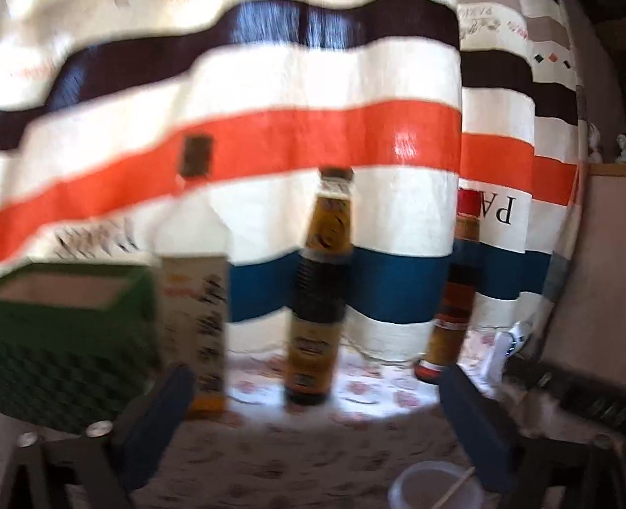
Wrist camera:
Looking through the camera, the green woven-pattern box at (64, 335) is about 16.1 cm away.
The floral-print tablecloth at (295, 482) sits 26.8 cm from the camera.
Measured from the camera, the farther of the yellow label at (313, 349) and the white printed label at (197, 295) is the yellow label.
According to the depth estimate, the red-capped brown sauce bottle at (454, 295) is 34.2 cm from the camera.
